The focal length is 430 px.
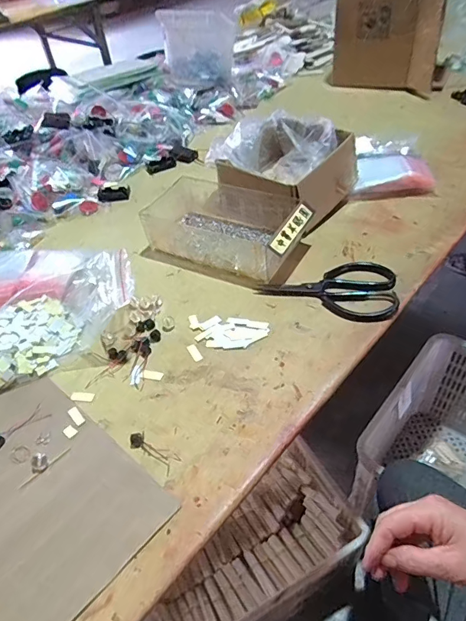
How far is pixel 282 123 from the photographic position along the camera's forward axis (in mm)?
783

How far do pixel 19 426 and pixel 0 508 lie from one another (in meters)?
0.092

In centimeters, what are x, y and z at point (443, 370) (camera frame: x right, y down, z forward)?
(54.6, 15.5, 111.8)

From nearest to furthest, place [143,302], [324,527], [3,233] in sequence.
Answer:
[143,302] < [3,233] < [324,527]

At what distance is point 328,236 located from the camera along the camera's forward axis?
686 mm

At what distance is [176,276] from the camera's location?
25.95 inches

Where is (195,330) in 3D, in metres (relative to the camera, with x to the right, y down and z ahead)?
(-0.050, 0.027, 0.572)

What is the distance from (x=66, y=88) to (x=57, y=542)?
1027mm

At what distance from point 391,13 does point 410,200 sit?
0.549 m

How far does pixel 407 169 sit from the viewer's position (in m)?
0.754

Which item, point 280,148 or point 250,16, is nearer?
point 280,148

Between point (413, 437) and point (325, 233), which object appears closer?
point (325, 233)

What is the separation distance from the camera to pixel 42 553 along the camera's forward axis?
388mm

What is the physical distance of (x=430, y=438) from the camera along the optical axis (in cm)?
121.0

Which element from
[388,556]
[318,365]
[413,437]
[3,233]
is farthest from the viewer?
[413,437]

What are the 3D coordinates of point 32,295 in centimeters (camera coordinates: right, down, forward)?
(-27.6, -2.1, 60.4)

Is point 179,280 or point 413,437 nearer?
point 179,280

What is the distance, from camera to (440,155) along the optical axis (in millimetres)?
839

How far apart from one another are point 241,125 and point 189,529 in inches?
24.52

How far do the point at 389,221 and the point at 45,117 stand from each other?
0.740 m

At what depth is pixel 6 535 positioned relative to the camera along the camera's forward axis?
405mm

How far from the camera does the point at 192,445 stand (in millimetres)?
451

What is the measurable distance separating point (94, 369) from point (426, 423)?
1041 millimetres
